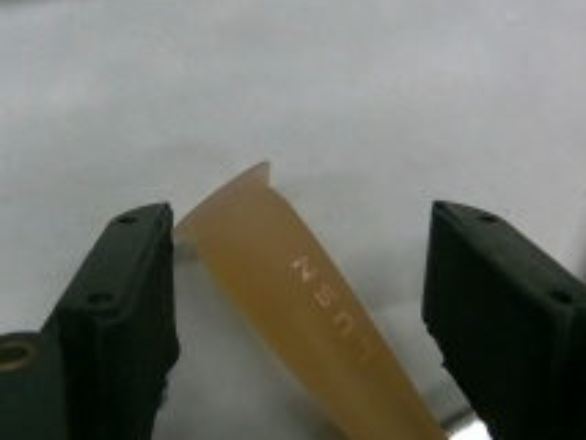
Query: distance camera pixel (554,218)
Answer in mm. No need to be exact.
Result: 125
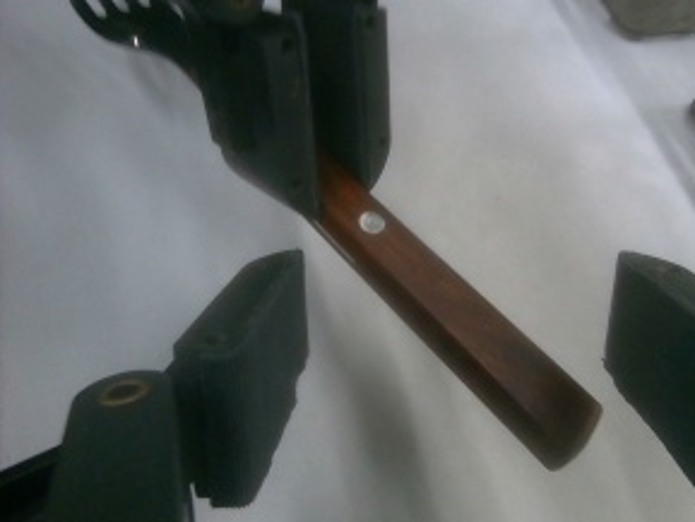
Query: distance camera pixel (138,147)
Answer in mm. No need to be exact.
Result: 163
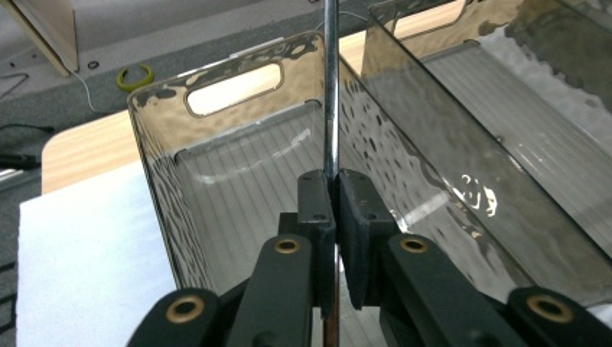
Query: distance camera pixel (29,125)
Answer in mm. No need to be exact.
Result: 1249
